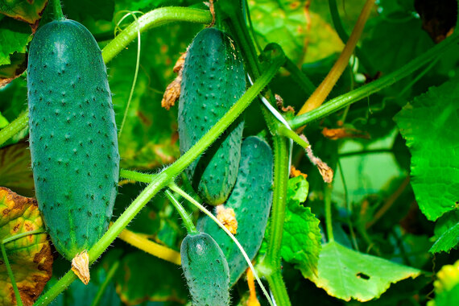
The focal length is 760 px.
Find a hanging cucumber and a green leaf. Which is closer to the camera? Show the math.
Hanging cucumber: at (71, 138), depth ≈ 31.7 cm
Green leaf: at (357, 273), depth ≈ 42.4 cm
Compare the depths: 31.7 < 42.4
Closer to the camera: hanging cucumber
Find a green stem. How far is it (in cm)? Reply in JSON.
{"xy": [159, 185], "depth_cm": 34.3}
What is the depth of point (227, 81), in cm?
36.0
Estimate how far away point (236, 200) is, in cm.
37.4
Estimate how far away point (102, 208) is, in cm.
32.3
